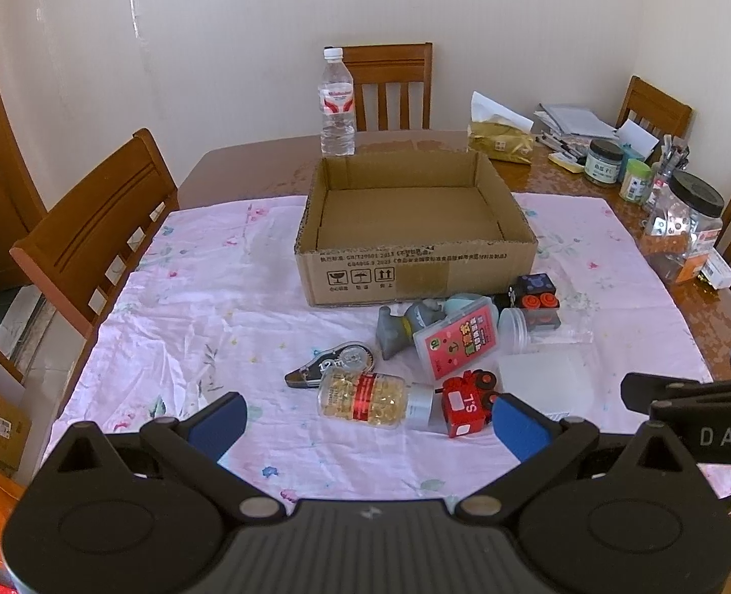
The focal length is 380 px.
> Which is closer to the camera if you compare the pink cloth at pixel [182, 321] and the point at [513, 65]?
the pink cloth at pixel [182, 321]
> Is the point at [482, 352] or the point at [292, 212] the nearer one?
the point at [482, 352]
> am i right that the point at [228, 308] is further from camera than the point at [451, 413]
yes
> From where the camera is, is the point at [558, 59] the more distant one compared to the point at [456, 397]?
yes
> How far is the pink cloth at pixel [182, 321] away from the point at [292, 212] in mm?
239 millimetres
> For the log: distance between the point at [451, 413] and the point at [228, 308] in mm?
276 millimetres
